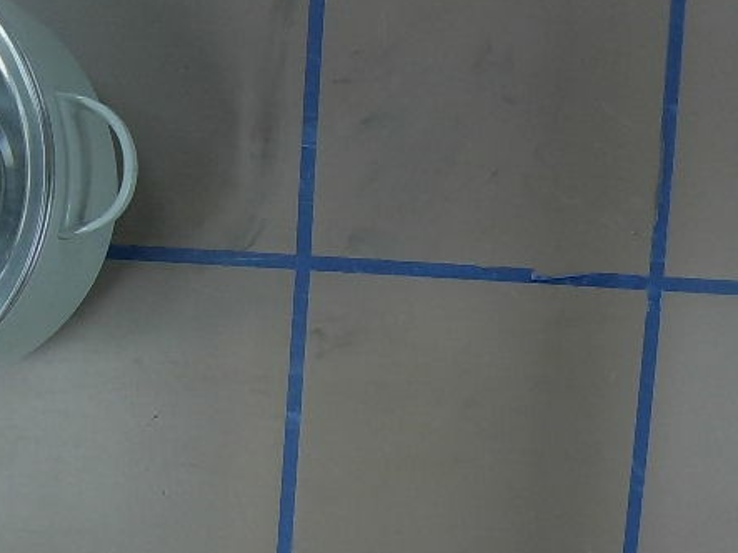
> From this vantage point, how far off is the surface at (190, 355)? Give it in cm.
51.0 centimeters.
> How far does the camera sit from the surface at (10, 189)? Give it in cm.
45.3 centimeters.
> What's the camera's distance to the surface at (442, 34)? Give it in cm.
51.2 centimeters.
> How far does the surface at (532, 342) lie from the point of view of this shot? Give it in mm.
524 millimeters.
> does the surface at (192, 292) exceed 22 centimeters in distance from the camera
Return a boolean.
True
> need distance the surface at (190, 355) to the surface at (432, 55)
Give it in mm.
255 millimeters.
